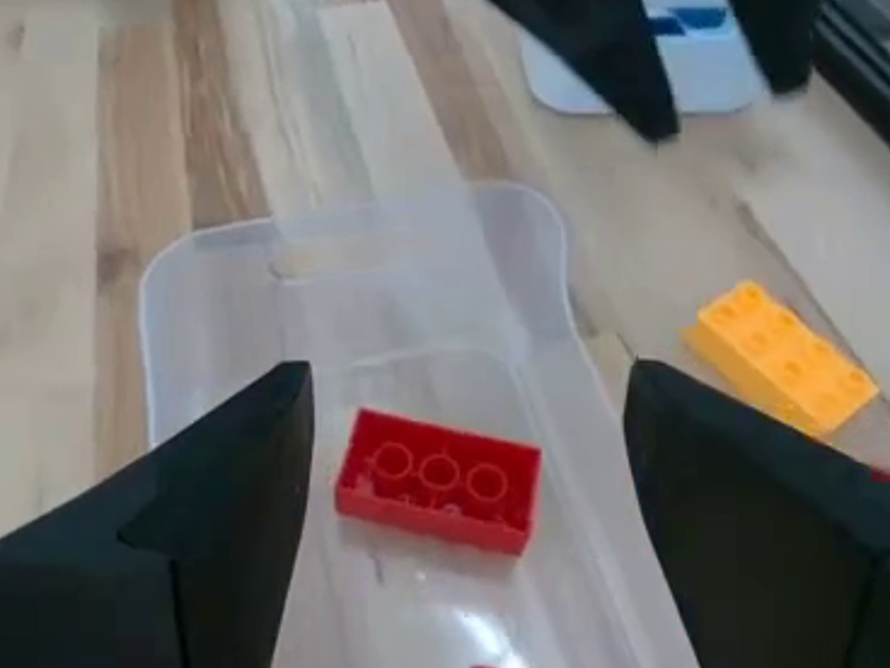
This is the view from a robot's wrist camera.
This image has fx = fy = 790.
Operator: To place a cup beside the red block seen at (438, 480) on the side away from the yellow block seen at (787, 369), should it go left or right of the red block seen at (438, 480) in the image?
Robot: Left
Operator: Which of the yellow block seen at (787, 369) or the red block seen at (438, 480) would a right-to-left scan of the image pass over first?
Robot: The yellow block
